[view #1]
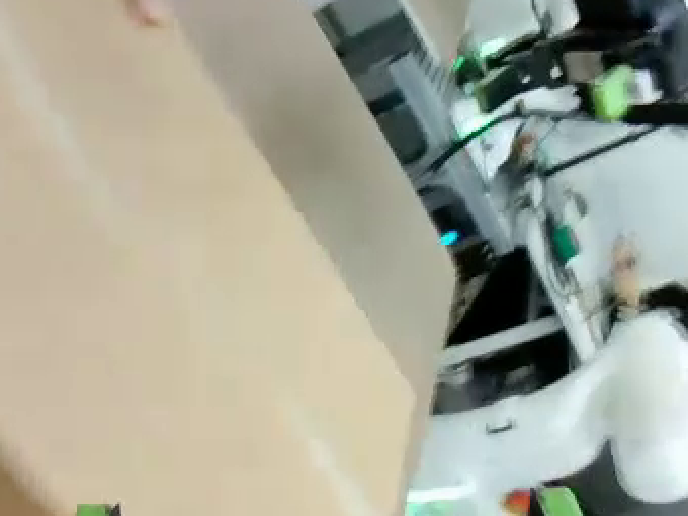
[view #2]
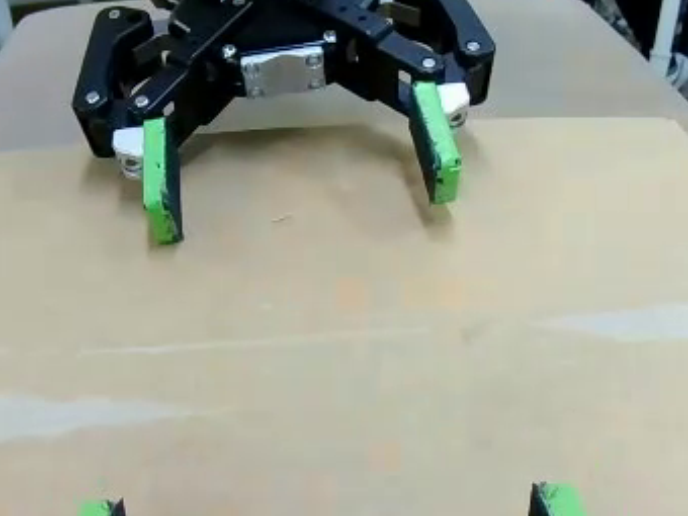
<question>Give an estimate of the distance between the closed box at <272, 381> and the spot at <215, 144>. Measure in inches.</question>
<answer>5.2</answer>
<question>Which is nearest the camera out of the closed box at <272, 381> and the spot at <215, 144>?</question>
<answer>closed box at <272, 381></answer>
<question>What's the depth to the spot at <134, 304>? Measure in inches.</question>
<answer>7.8</answer>
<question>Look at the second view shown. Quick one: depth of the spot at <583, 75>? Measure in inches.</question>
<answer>23.1</answer>
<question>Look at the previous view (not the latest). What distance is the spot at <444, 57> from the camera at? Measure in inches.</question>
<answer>71.6</answer>
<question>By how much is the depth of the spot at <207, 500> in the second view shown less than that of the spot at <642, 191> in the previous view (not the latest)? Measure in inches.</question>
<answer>115.3</answer>
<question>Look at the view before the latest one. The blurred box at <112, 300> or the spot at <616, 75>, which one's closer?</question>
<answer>blurred box at <112, 300></answer>
